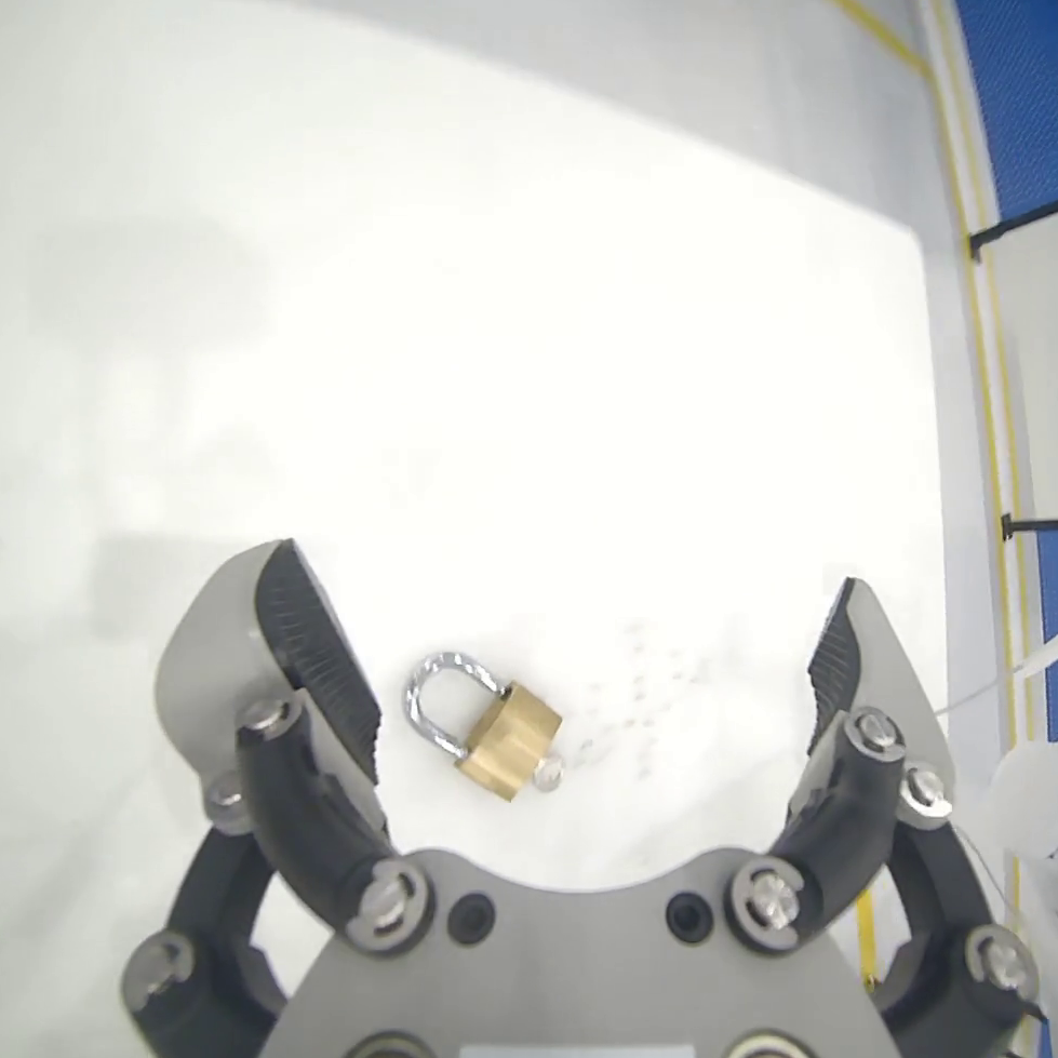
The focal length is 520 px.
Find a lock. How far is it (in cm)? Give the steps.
Position in the image: (501, 752)
Endpoints: (457, 766), (517, 684)
Apparent size = sqrt((517 - 457)^2 + (766 - 684)^2) = 102 px
Physical size ≈ 4.4 cm
Distance from the camera = focal length * physical size / apparent size = 520 * 4.4 / 102 = 22.4 cm
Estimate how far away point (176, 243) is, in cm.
17.0
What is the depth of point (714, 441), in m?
0.333
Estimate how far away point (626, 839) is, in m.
0.297
